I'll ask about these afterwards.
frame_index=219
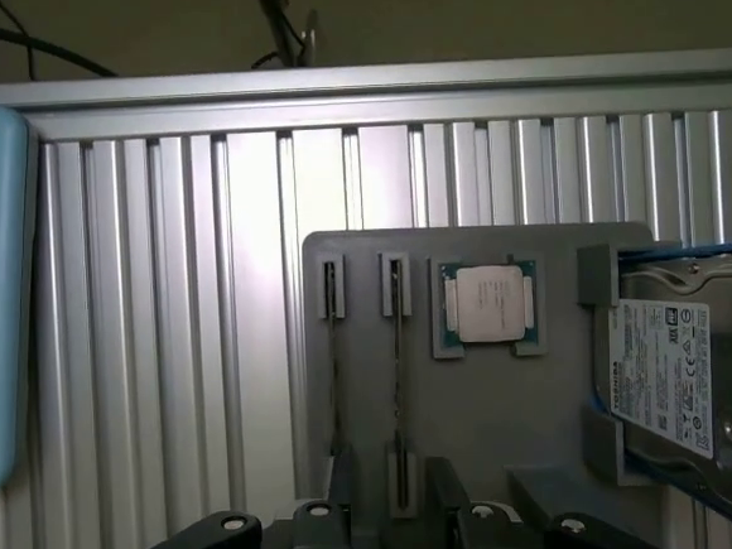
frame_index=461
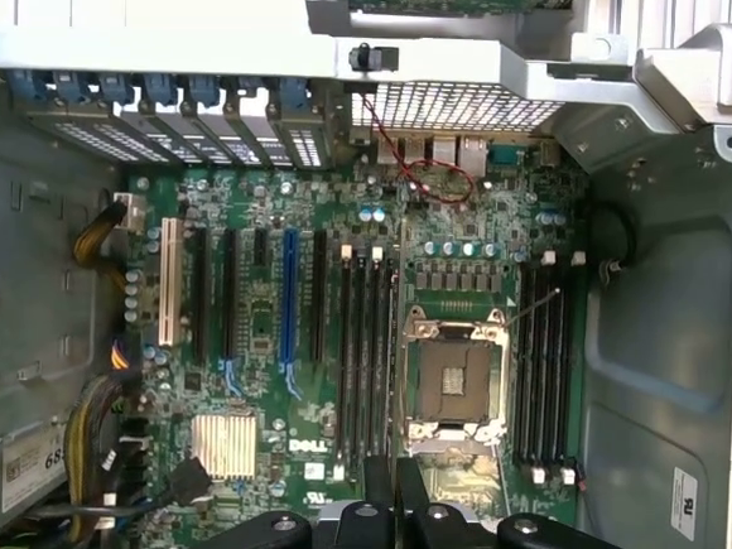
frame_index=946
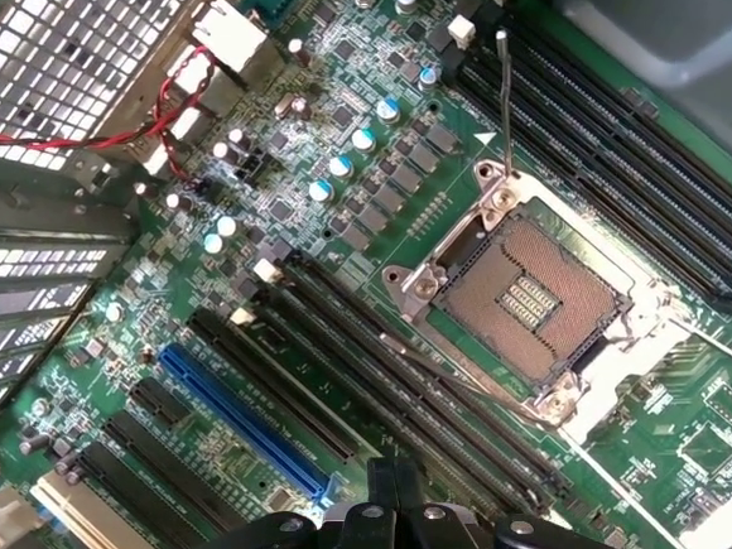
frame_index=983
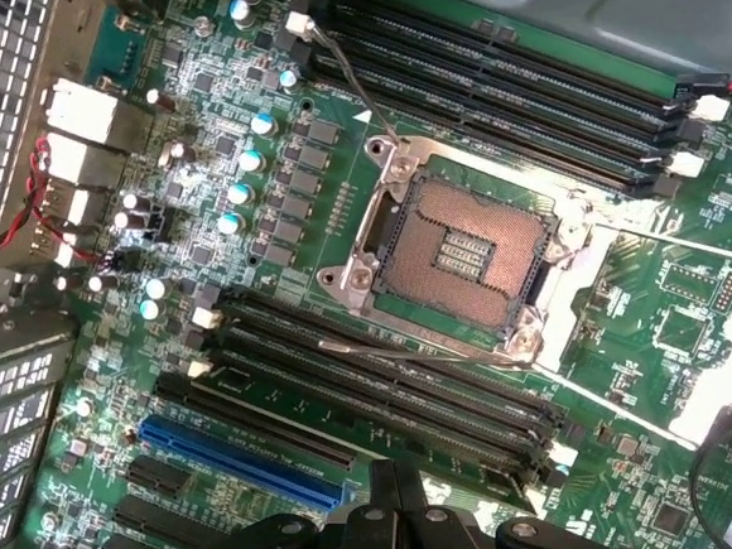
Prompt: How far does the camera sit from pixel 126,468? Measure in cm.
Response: Estimated at 20.8 cm.

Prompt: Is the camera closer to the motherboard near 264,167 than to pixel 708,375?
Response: No.

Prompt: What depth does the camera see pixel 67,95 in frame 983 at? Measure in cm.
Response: About 17.4 cm from the camera.

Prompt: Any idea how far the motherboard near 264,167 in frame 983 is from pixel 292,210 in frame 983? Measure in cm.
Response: Straight line: 2.3 cm.

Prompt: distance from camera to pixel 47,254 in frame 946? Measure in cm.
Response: 16.9 cm or so.

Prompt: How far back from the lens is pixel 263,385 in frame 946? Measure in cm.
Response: Depth: 20.2 cm.

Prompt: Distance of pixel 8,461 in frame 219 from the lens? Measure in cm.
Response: 25.6 cm, roughly.

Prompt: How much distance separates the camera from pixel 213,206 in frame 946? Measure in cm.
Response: The depth is 21.2 cm.

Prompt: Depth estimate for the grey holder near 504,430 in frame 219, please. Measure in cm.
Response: It's 29.1 cm away.

